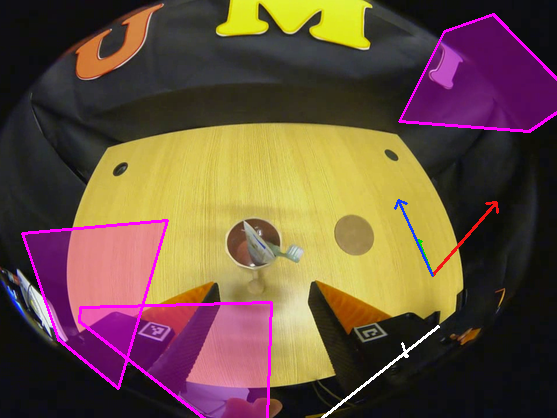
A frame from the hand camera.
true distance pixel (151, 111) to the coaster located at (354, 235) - 612 mm
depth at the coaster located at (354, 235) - 331 mm
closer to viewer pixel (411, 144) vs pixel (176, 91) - pixel (176, 91)
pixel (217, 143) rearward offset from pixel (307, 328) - 193 mm
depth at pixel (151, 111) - 353 mm
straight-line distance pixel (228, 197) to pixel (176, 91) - 352 mm
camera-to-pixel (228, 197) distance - 349 mm
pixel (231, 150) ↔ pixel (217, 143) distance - 54 mm
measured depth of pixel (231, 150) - 419 mm
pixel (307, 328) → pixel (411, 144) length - 808 mm
